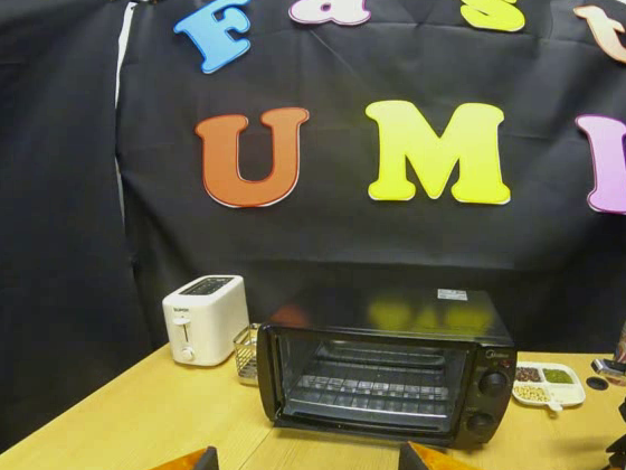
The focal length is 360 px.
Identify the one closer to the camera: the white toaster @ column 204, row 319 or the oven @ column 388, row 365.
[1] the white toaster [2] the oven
[2]
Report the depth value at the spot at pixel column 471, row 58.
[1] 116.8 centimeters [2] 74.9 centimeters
[2]
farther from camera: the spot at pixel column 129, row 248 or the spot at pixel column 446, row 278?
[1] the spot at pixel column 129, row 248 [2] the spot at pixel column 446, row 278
[1]
